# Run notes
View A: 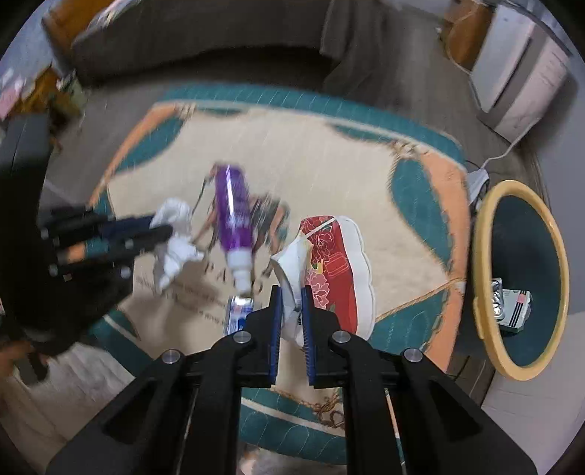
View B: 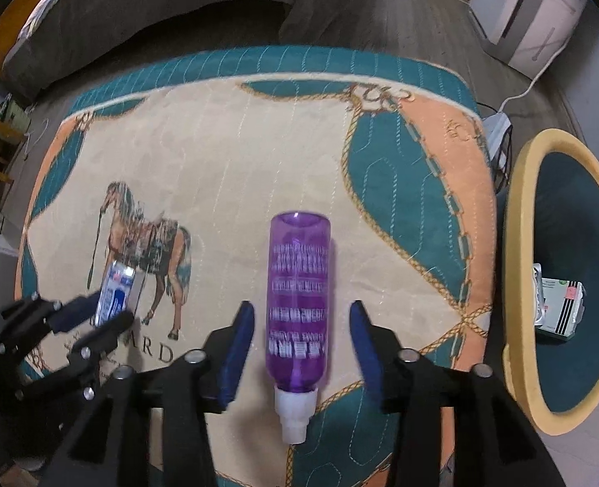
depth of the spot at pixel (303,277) Measured from the camera, the spot at pixel (303,277) is 115 millimetres away.
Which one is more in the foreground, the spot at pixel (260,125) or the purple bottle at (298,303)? Checking the spot at pixel (260,125) against the purple bottle at (298,303), the one with less depth is the purple bottle at (298,303).
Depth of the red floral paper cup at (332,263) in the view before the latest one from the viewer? The red floral paper cup at (332,263) in the view before the latest one is at a depth of 130 millimetres.
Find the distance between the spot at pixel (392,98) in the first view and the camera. The camera is separated from the spot at pixel (392,98) in the first view by 624 millimetres.
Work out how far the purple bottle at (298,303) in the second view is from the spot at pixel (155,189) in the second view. Measured in 3D, the distance from the purple bottle at (298,303) in the second view to the spot at pixel (155,189) in the second view is 144 millimetres.
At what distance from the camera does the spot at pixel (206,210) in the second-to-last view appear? The camera sees the spot at pixel (206,210) in the second-to-last view at a depth of 239 millimetres.
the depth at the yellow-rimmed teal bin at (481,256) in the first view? Looking through the camera, the yellow-rimmed teal bin at (481,256) in the first view is about 165 millimetres away.
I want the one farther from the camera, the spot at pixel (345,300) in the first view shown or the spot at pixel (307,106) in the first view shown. Of the spot at pixel (345,300) in the first view shown and the spot at pixel (307,106) in the first view shown, the more distant from the viewpoint is the spot at pixel (307,106) in the first view shown.
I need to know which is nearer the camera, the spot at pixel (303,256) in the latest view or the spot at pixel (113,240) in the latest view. Between the spot at pixel (113,240) in the latest view and the spot at pixel (303,256) in the latest view, the nearer to the camera turns out to be the spot at pixel (303,256) in the latest view.
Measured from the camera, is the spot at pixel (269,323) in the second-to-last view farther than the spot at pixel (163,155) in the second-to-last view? No
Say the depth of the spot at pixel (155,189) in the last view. Along the camera's viewing axis, the spot at pixel (155,189) in the last view is 172 millimetres out.
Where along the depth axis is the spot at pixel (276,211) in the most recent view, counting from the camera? The spot at pixel (276,211) in the most recent view appears at a camera distance of 155 millimetres.
